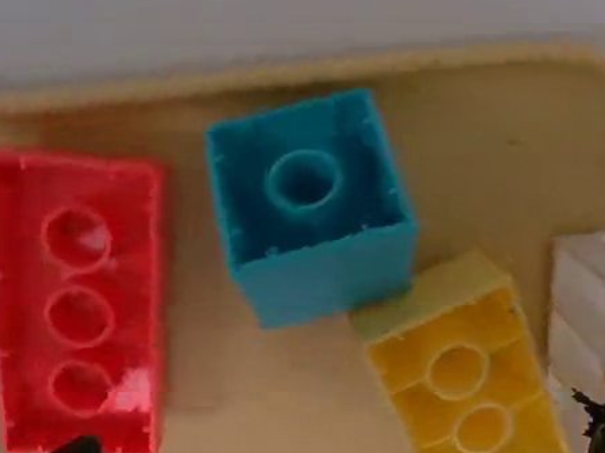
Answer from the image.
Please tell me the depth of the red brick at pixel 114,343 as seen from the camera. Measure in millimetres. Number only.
116
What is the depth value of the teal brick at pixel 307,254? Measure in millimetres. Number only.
92
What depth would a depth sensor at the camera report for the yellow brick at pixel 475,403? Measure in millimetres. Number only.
109
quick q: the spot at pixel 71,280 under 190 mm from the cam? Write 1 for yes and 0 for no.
1
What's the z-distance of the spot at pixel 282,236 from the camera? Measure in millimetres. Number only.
99
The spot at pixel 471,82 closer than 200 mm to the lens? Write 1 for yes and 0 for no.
1
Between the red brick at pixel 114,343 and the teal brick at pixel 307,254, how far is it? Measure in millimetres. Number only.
52
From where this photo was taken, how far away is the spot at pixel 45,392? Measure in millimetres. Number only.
118
